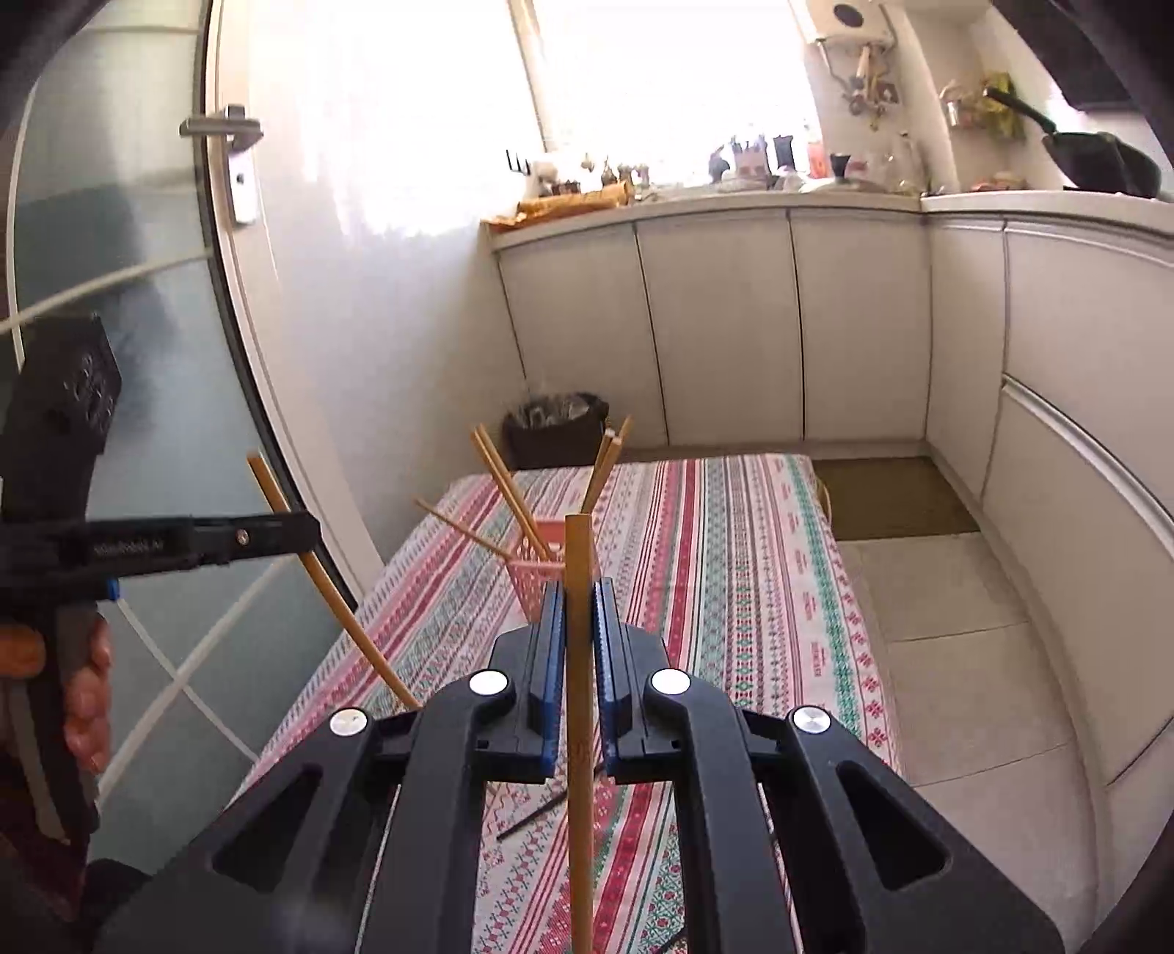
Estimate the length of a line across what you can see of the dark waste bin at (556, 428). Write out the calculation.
Physical span ≈ 26.5 cm
Edges: (503, 434), (604, 427)
Span in the image = √((604 - 503)² + (434 - 427)²) = 101 px
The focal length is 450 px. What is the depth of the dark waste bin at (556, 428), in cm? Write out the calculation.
Distance = focal length × physical span / span in the image = 450 × 26.5 / 101 = 118.1 cm
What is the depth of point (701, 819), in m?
0.048
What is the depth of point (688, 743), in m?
0.063
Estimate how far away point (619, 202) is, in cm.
102.2
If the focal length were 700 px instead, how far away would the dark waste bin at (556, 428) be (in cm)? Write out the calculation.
Distance = focal length × physical span / span in the image = 700 × 26.5 / 101 = 183.7 cm
